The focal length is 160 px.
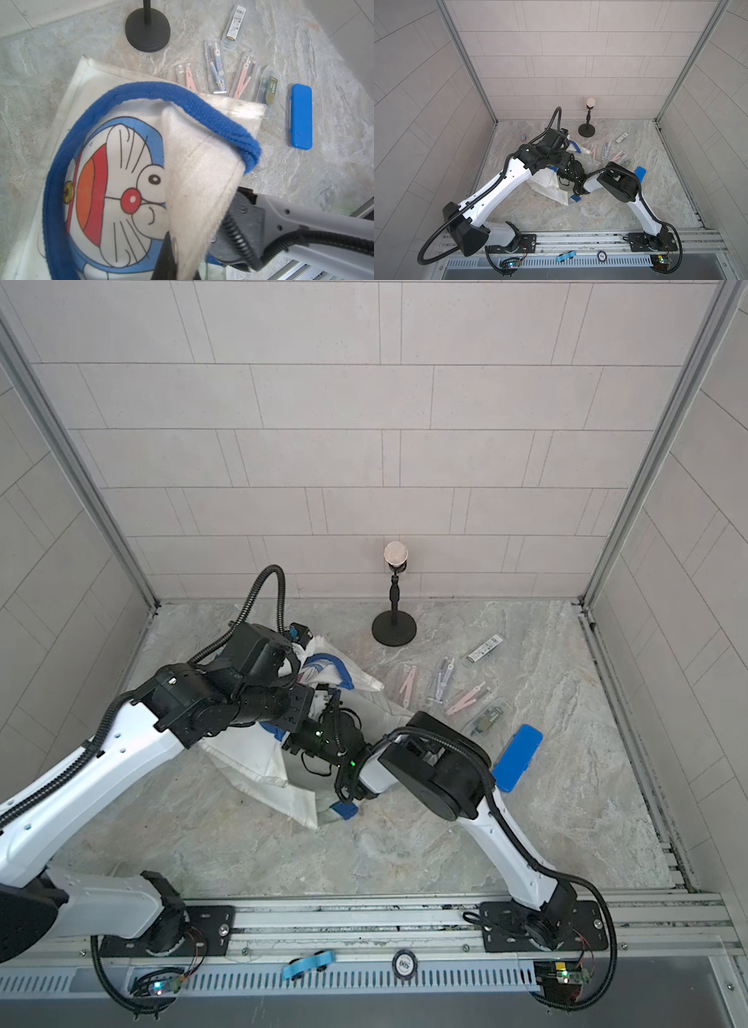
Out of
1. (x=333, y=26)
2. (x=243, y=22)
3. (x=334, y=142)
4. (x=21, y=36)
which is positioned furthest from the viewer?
(x=333, y=26)

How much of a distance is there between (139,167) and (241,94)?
0.350 m

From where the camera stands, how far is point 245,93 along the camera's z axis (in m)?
0.405

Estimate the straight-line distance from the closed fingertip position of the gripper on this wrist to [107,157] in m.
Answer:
0.080

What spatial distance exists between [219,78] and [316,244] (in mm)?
340

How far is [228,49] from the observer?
42.8 cm

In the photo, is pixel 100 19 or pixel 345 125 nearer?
pixel 100 19

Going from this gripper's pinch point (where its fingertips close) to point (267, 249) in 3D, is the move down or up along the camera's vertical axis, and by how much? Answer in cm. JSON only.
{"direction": "down", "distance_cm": 3.8}

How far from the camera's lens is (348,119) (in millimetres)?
451

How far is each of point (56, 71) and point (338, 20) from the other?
0.770 metres

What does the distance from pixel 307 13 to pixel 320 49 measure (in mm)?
117

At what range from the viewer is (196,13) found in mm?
437

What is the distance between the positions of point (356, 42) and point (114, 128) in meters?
0.694

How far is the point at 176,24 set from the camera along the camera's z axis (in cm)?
41.8

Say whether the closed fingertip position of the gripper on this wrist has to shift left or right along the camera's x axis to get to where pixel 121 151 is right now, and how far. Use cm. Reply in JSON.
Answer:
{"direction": "left", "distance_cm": 4.9}

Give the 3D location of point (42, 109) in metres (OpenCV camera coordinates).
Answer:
(-0.309, -0.061, 0.313)

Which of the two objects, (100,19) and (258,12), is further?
(258,12)

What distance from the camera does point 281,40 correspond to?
0.469 meters

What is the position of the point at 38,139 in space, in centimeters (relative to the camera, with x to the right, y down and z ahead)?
(-30.7, -0.1, 29.9)

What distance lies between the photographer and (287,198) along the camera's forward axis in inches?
14.57

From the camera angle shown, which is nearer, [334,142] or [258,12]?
[334,142]

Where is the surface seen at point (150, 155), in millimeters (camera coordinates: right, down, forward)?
(-30, 12, 128)

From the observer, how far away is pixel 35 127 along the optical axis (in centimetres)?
30.3

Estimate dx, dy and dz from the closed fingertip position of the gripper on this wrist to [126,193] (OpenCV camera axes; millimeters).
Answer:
(-41, -13, 27)

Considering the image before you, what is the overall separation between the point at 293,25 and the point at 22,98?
2.347 feet

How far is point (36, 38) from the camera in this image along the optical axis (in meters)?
0.344

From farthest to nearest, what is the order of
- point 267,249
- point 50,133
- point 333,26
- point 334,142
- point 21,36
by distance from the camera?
point 333,26
point 334,142
point 21,36
point 50,133
point 267,249
